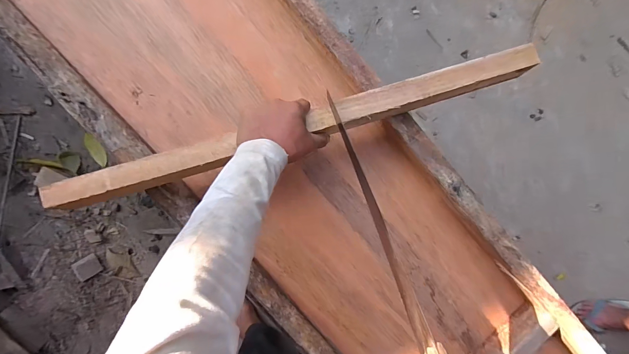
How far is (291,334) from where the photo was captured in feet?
1.798

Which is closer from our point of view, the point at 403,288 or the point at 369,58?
the point at 403,288

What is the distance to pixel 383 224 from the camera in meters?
0.618

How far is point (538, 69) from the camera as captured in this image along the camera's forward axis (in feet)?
3.627

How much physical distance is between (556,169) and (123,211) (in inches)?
58.45

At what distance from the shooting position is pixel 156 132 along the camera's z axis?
0.560m

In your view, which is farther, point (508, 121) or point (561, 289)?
point (561, 289)

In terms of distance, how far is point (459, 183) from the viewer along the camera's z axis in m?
0.562

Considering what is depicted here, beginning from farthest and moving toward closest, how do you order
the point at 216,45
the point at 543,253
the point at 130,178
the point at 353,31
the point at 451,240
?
1. the point at 543,253
2. the point at 353,31
3. the point at 451,240
4. the point at 216,45
5. the point at 130,178

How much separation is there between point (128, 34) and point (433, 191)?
607 mm

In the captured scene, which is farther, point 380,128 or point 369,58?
point 369,58

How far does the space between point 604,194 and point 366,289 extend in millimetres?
1173

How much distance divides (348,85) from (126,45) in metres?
0.385

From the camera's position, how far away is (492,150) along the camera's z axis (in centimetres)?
116.3

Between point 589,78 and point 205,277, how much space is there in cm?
148.9

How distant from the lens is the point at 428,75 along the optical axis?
19.32 inches

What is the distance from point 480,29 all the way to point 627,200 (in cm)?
84.0

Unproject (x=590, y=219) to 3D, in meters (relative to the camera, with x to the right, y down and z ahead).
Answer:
(1.051, 0.161, 1.232)

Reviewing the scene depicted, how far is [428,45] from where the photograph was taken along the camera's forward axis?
1096 millimetres

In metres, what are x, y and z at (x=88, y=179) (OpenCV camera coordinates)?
(-0.316, 0.003, 0.454)

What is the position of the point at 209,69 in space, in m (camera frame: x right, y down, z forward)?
(-0.184, -0.189, 0.571)

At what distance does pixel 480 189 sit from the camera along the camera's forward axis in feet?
3.868

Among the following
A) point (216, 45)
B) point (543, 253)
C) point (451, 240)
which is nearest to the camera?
point (216, 45)
